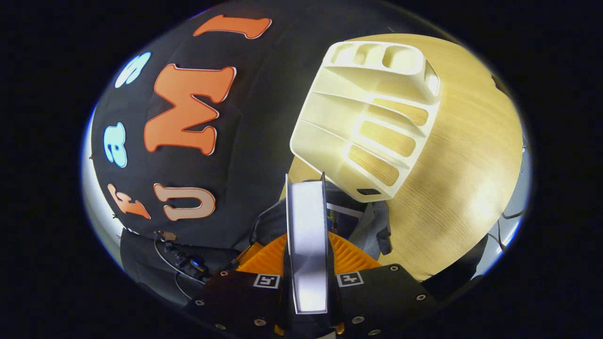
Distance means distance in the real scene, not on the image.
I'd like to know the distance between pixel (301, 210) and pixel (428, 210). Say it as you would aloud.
two hundred seventy-five millimetres

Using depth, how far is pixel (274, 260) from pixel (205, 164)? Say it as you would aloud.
five hundred forty-four millimetres

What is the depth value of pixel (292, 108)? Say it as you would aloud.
five hundred sixty-two millimetres

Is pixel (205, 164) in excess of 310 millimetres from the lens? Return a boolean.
true

